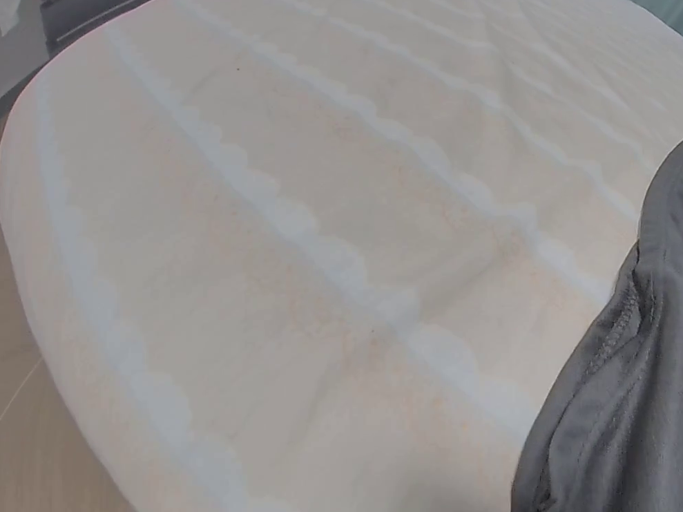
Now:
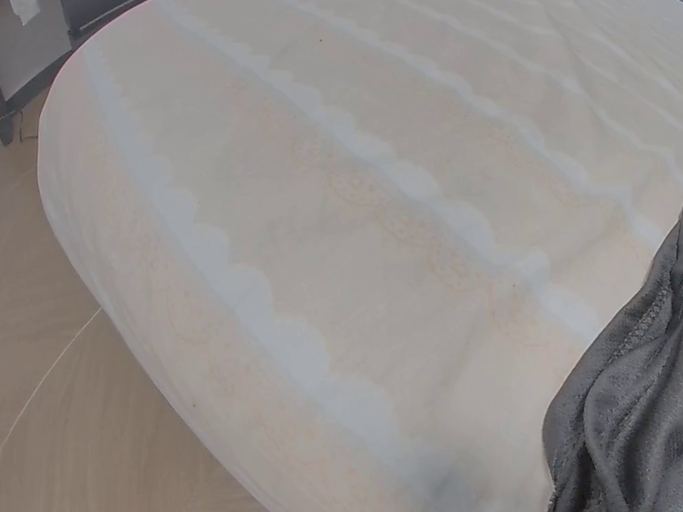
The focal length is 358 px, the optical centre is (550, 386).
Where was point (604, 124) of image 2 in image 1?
[523, 140]
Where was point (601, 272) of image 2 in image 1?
[487, 307]
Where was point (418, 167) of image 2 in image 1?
[299, 204]
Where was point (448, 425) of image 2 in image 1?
[294, 485]
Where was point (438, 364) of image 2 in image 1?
[289, 420]
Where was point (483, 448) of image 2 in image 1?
[329, 510]
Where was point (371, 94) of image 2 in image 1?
[271, 126]
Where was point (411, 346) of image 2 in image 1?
[264, 402]
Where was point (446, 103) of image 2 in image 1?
[345, 130]
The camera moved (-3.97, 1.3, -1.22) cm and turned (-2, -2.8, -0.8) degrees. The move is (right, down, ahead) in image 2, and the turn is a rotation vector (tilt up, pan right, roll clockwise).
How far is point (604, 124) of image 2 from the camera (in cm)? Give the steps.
Same point in image 1: (523, 140)
Lens distortion: too large to triangulate
Depth by eye ~ 19.9 cm
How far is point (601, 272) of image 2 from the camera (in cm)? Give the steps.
Same point in image 1: (487, 307)
Lens distortion: small
With the camera's turn undone = (487, 307) rotated by (2, 2.8, 0.8) degrees = (506, 294)
Disparity in x = 506 - 601 = -95 px
Pixels from centre = 506 - 550 = -44 px
Depth = (focal length * move right - pixels from centre * move ahead) / disparity = (358 * (-3.97) - (-44) * (-1.22)) / (-95) = (-1421.26 - 53.68) / (-95) = -1474.94 / (-95) = 15.5 cm
